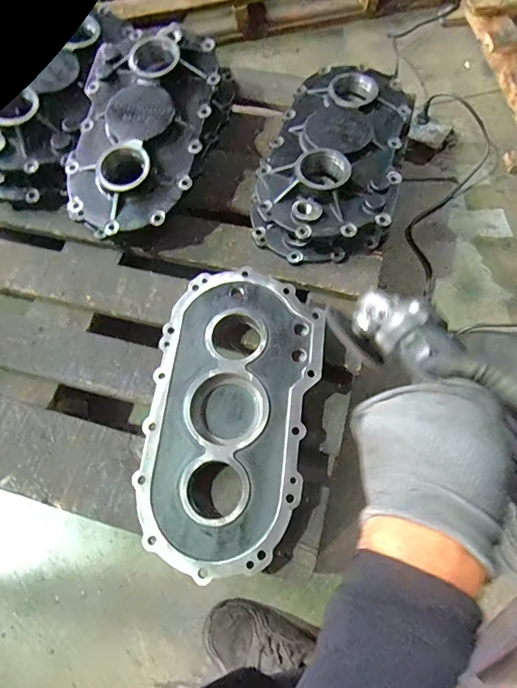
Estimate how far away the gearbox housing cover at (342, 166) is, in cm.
74.1
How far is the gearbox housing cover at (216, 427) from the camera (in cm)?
59.1
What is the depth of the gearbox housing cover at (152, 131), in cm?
71.3
